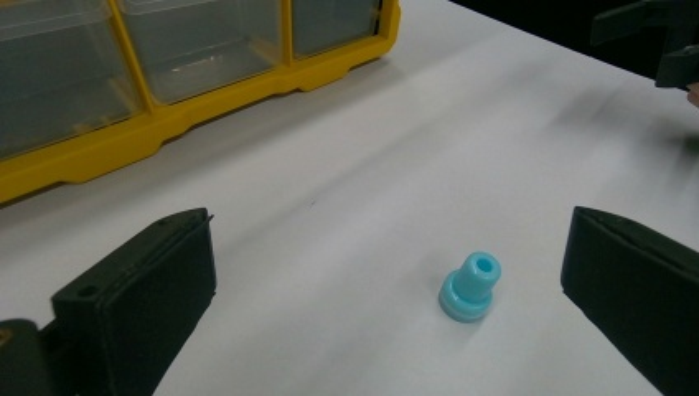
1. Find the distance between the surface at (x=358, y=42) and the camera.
0.356m
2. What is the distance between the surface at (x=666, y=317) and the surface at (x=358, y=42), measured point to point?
0.344m
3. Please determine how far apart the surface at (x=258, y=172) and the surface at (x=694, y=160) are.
0.376m
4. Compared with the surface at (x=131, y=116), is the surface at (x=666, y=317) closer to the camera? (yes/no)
yes
